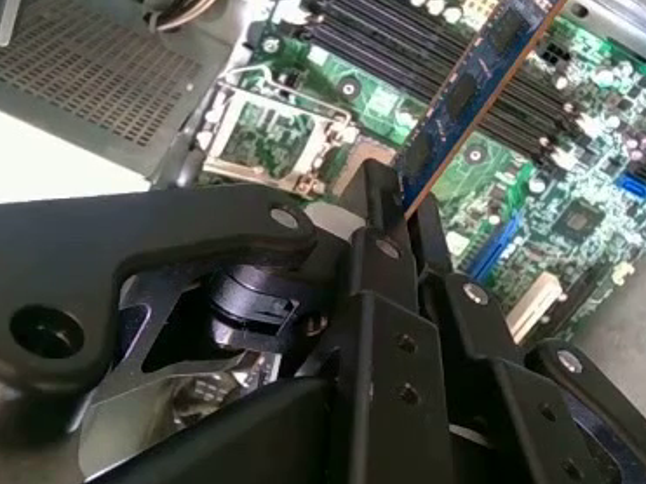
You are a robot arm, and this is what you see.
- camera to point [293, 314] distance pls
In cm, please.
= 11.2
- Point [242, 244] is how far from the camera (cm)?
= 10.1
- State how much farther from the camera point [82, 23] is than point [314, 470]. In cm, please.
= 21.1
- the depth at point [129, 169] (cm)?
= 21.6
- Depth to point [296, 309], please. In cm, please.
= 11.2
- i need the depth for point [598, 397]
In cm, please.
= 10.9
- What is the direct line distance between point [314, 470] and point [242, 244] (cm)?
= 3.7
